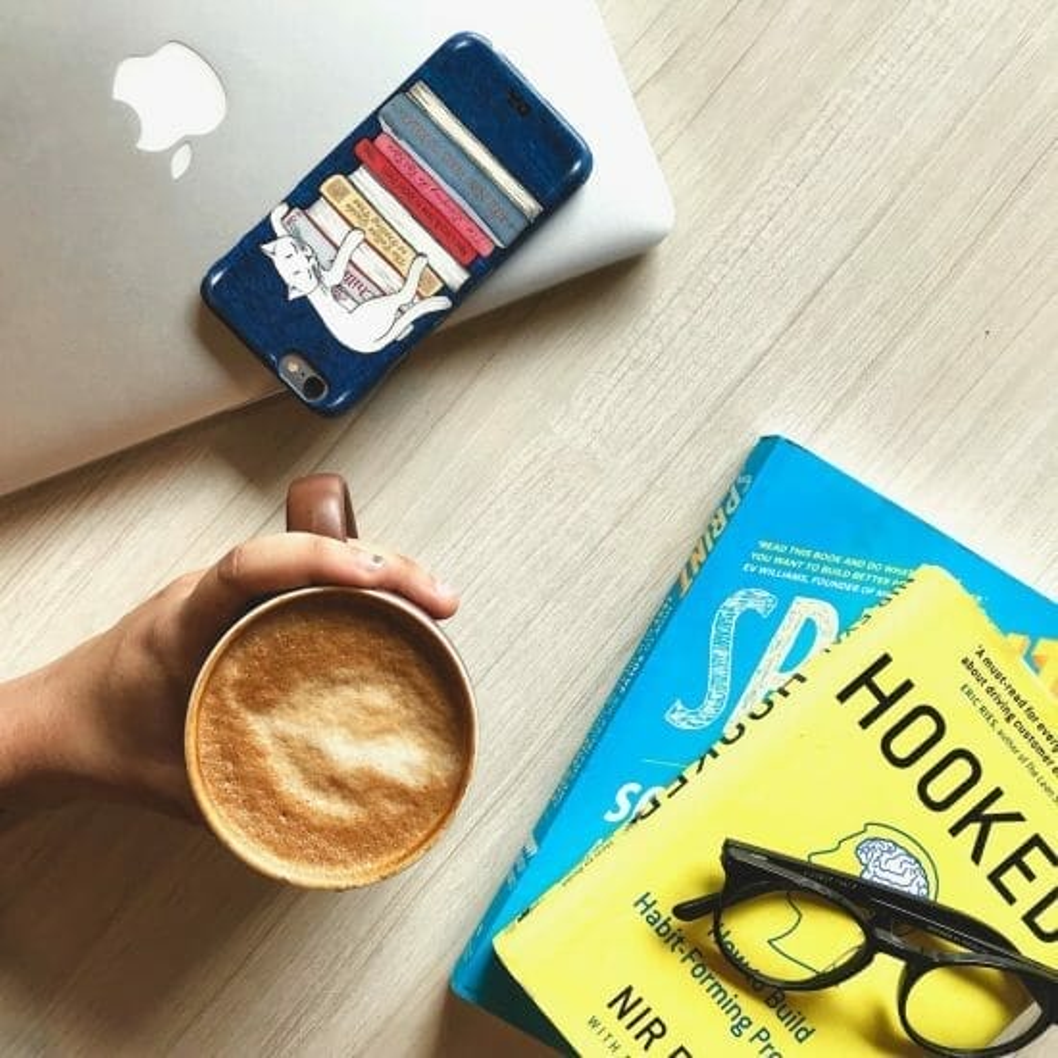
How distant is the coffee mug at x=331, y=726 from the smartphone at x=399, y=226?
7.6 inches
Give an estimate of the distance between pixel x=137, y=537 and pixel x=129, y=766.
3.5 inches
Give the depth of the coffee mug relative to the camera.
27.0 inches
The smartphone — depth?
30.1 inches
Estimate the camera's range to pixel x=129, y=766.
30.2 inches
